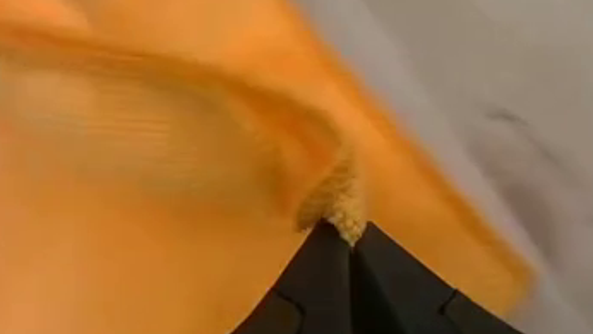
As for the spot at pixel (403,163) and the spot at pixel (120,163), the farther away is the spot at pixel (120,163).
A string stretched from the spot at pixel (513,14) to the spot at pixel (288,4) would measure 6.1 cm.
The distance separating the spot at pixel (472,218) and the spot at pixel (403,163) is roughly 2.0 cm.
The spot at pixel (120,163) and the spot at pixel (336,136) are 6.1 cm apart.
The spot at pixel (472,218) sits 12.4 cm from the camera.
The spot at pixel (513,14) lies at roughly 14.1 cm from the camera.
